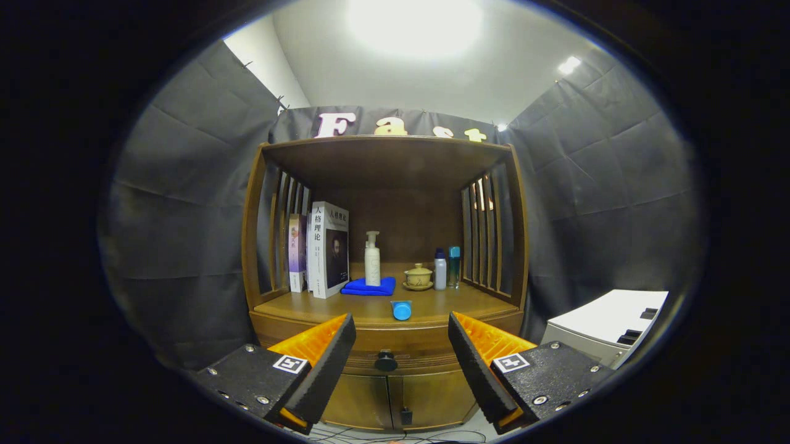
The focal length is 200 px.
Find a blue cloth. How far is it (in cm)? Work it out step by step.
Position in the image: (355, 287)
Edges: (345, 286), (395, 286)
Apparent size = 395 - 345 = 50 px
Physical size ≈ 15.8 cm
Distance from the camera = focal length × physical size / apparent size = 200 × 15.8 / 50 = 63.2 cm
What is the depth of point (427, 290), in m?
0.640
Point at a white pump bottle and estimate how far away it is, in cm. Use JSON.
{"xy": [371, 251], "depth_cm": 66.3}
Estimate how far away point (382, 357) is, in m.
0.327
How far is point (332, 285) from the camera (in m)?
0.566
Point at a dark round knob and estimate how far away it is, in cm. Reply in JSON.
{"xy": [385, 362], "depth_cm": 32.1}
